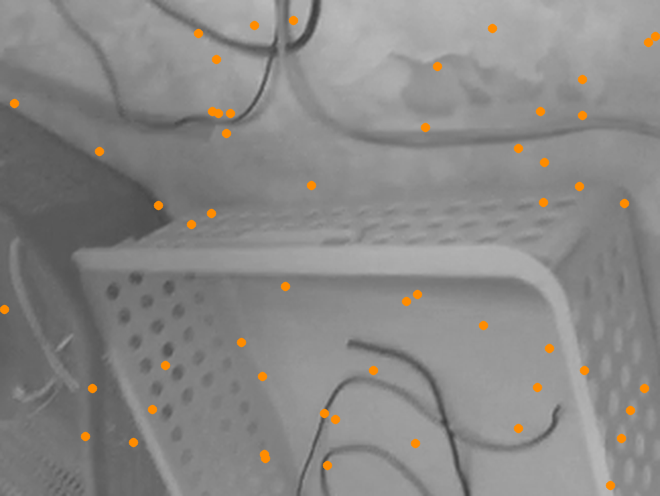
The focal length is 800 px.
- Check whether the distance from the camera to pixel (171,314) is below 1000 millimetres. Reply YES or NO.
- YES
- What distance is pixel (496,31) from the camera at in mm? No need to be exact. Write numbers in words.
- two hundred eighty-nine millimetres
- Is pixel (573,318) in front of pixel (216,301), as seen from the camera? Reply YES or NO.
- YES
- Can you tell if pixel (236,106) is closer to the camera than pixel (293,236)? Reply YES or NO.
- NO
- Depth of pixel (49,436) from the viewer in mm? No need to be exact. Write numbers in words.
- six hundred eighty-one millimetres
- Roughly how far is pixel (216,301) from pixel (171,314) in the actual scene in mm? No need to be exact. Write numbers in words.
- thirty millimetres
